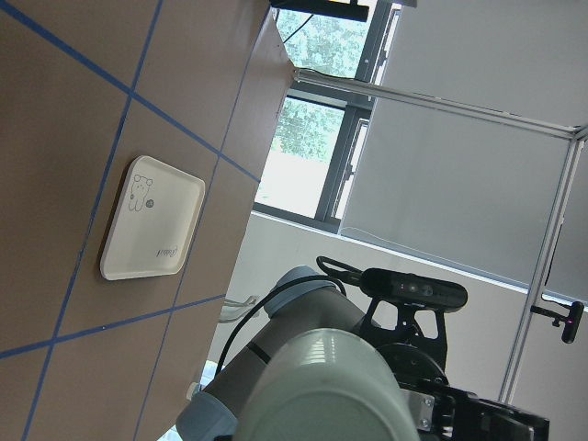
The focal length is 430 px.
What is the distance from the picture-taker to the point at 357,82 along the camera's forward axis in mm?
1381

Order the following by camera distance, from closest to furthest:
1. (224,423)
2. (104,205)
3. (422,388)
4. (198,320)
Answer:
1. (422,388)
2. (224,423)
3. (104,205)
4. (198,320)

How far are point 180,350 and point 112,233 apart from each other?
1.840 ft

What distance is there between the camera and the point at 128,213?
28.98 inches

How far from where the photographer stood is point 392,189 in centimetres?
235.8

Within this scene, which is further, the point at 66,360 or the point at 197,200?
the point at 197,200

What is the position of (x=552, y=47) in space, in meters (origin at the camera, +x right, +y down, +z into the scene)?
(1.337, -0.906, 2.194)

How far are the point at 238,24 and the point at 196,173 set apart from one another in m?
0.340

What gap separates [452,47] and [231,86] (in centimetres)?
177.2

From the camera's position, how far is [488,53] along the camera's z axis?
2.268 m

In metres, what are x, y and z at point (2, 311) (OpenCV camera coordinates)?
(-0.367, 0.113, 0.534)

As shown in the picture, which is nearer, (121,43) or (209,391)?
(209,391)

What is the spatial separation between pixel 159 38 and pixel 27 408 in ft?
1.970

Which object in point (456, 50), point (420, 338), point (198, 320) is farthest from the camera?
point (456, 50)

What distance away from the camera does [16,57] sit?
45.5 cm

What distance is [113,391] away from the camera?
2.845 feet

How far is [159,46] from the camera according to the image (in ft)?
2.261

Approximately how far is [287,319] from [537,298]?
45.24 inches

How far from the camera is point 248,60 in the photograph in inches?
41.02

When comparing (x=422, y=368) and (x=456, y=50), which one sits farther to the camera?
(x=456, y=50)

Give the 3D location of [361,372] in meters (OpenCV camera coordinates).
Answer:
(0.024, 0.054, 0.153)

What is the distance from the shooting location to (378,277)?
376 mm

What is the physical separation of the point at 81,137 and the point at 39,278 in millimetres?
201
